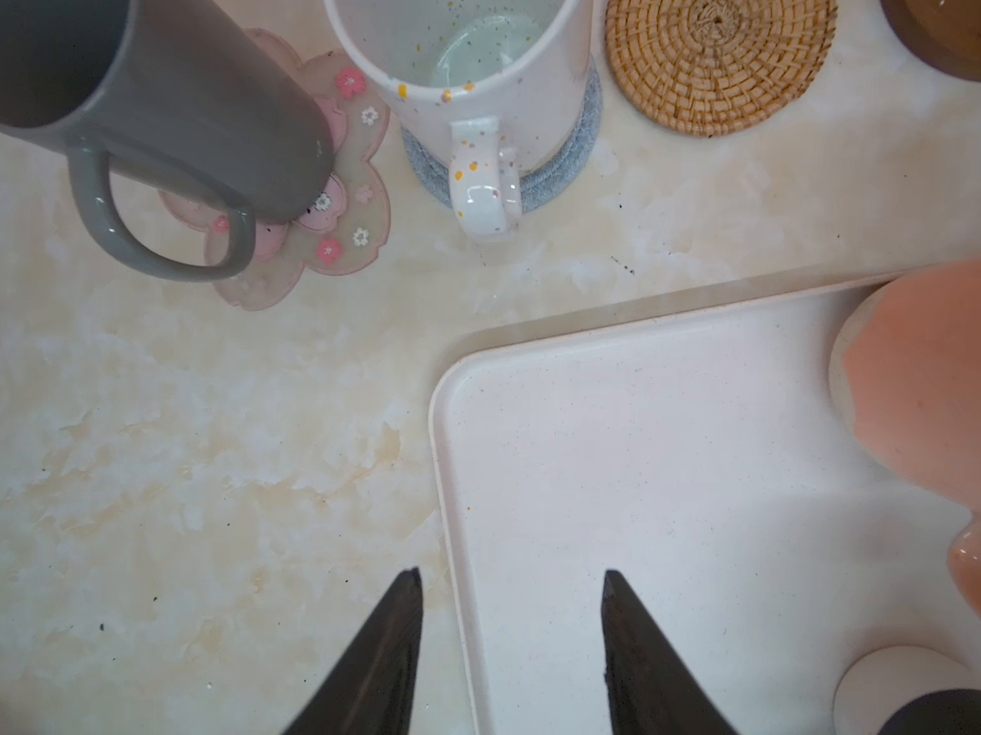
If I put my fingers on the left side of the white cup at pixel [470, 50], from the camera's view, are they between the white cup at pixel [470, 50] and the grey cup at pixel [69, 56]?
Answer: yes
To drag the white cup at pixel [470, 50] away from the grey cup at pixel [69, 56], should I pull it rightward in the picture?
Answer: yes
Suppose the tray at pixel [647, 448] gets nudged to the left in the picture; would it end up more centred?
Answer: yes
